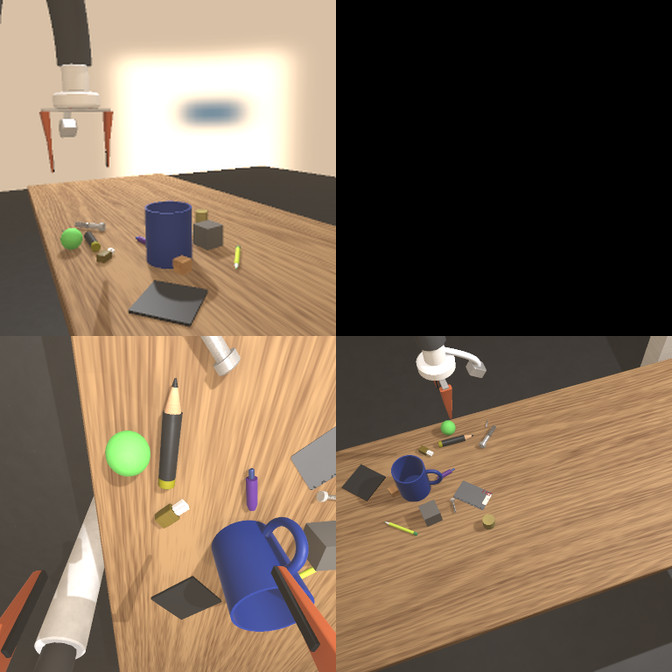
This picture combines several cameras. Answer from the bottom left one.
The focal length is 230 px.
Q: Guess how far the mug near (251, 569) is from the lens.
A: 0.23m
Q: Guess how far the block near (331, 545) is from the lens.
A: 0.26m
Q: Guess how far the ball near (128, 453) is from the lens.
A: 0.18m
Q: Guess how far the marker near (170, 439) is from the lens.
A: 0.20m
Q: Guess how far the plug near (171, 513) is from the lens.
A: 0.25m
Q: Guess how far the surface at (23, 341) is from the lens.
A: 0.70m
